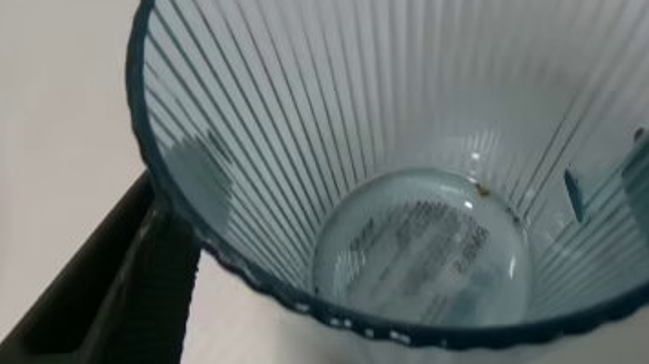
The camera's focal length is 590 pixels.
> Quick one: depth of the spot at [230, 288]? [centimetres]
18 cm
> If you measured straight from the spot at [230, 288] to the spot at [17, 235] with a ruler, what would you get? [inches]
3 in
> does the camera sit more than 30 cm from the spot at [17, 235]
No
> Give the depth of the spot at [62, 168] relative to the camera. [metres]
0.21 m
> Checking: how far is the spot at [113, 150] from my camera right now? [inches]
8 in
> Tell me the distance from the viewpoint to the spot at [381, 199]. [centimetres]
17 cm
